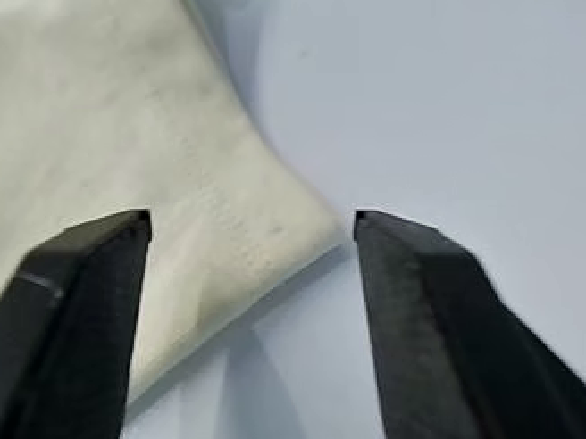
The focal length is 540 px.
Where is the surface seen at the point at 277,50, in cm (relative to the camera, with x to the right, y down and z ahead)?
(-0.4, -4.4, 13.8)

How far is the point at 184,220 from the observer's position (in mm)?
121

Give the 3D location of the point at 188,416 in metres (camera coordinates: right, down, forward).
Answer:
(-0.021, 0.040, 0.112)

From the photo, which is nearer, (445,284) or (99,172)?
(445,284)

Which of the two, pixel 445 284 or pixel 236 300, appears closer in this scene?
pixel 445 284

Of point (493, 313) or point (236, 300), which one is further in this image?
point (236, 300)

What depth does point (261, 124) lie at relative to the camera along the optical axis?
0.425 ft

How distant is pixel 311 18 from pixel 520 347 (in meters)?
0.107

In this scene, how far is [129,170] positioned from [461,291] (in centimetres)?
8.4

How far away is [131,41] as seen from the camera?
13.3 centimetres

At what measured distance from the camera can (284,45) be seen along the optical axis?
139 mm

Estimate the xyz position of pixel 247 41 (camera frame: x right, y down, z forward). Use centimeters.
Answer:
(-1.2, -4.7, 13.9)

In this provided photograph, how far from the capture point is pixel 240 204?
12.2cm

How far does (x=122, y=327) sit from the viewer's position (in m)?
0.087

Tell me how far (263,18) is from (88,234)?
0.087 meters

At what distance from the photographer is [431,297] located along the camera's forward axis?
0.068m

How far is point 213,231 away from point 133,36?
5.6 cm

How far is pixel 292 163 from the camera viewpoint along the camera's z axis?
4.94 inches

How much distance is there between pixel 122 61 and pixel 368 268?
8.2 centimetres

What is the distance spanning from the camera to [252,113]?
13.1cm
